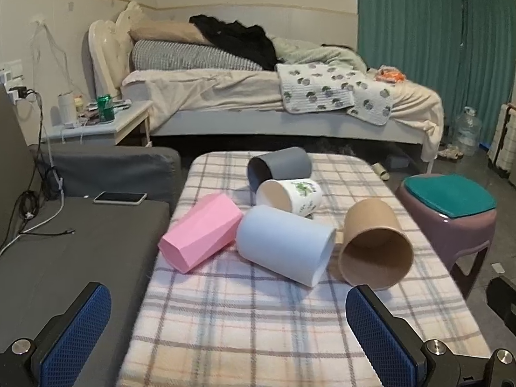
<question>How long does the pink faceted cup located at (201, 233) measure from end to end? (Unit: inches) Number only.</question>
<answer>4.3</answer>
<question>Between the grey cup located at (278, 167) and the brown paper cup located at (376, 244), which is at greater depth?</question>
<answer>grey cup</answer>
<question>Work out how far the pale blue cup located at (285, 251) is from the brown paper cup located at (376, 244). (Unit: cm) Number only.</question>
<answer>15.2</answer>
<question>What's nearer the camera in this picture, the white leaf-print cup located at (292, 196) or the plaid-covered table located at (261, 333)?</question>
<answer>plaid-covered table</answer>
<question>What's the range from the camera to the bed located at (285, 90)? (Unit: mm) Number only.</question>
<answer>1425</answer>
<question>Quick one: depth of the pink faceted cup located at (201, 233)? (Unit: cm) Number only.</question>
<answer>32.5</answer>
